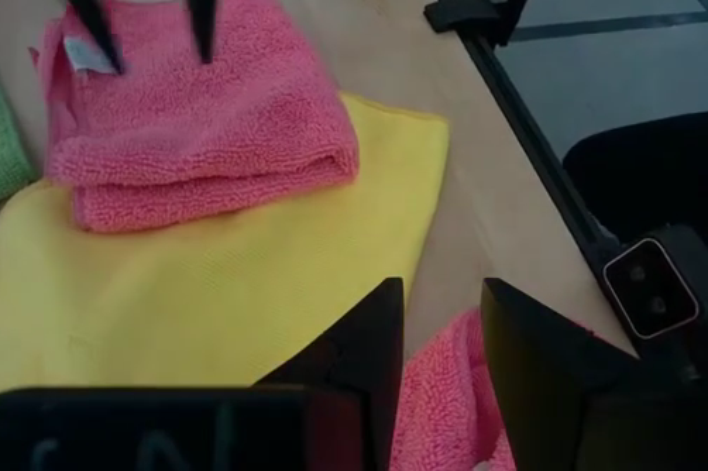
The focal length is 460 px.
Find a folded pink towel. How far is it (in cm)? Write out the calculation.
Location: (202, 107)
Edges: (48, 121), (335, 88)
Size in the image = √((335 − 48)² + (121 − 88)²) = 289 px
Physical size ≈ 15.1 cm
Depth = focal length × physical size / size in the image = 460 × 15.1 / 289 = 24.0 cm
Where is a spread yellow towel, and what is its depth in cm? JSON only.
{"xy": [165, 298], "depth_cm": 20.6}
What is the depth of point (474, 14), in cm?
35.2
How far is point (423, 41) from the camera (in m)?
0.347
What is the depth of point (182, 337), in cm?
20.0
